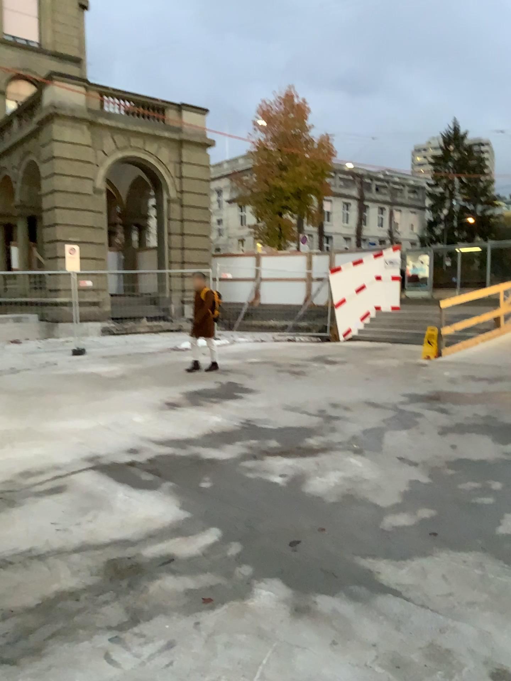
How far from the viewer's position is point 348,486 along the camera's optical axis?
4.17 m

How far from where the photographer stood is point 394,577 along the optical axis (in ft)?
9.36

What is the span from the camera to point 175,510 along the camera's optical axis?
150 inches

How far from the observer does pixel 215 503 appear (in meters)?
3.93

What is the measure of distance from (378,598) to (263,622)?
0.56 metres

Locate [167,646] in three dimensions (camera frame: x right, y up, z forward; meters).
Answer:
(-0.37, -1.32, 2.39)

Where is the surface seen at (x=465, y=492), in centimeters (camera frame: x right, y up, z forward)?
(149, -112, 399)

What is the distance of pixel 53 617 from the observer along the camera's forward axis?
2617mm

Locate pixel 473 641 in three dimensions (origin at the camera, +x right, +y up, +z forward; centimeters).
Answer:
(91, -128, 235)

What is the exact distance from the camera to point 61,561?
3.14 m

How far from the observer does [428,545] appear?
10.5 feet

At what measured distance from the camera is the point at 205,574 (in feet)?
9.66

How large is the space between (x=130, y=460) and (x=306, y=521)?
6.47 feet

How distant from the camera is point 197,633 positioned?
8.09ft
